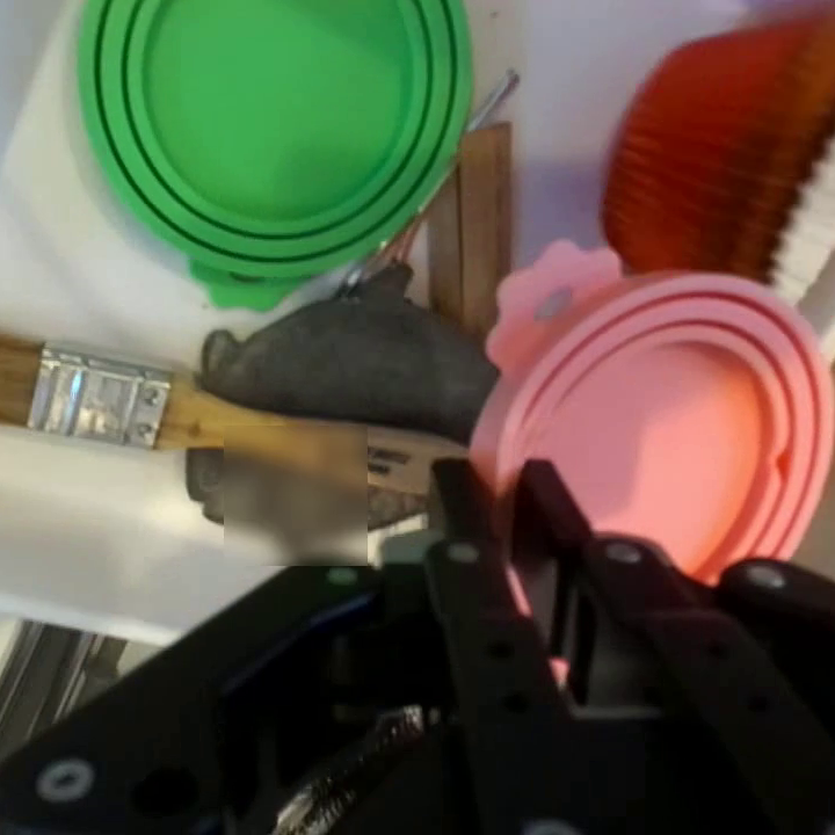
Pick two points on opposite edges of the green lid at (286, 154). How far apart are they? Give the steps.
Real span ≈ 8.1 cm
Endpoints: (94, 154), (451, 154)
Span in pixels = 451 - 94 = 357 px
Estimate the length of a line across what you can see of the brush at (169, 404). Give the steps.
Real span ≈ 2.0 cm
Endpoints: (160, 449), (176, 373)
Span in pixels = √((176 - 160)² + (449 - 373)²) = 78 px
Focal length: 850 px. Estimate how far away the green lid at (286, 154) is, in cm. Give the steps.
Depth = focal length · real span / span in pixels = 850 · 8.1 / 357 = 19.3 cm
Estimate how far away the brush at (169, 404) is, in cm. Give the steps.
Depth = focal length · real span / span in pixels = 850 · 2.0 / 78 = 21.8 cm
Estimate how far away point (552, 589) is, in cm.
13.6
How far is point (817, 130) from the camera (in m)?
0.17
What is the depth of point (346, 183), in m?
0.20
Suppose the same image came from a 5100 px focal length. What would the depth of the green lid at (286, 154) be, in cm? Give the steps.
Depth = focal length · real span / span in pixels = 5100 · 8.1 / 357 = 115.7 cm
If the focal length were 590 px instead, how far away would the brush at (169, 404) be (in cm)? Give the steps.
Depth = focal length · real span / span in pixels = 590 · 2.0 / 78 = 15.1 cm
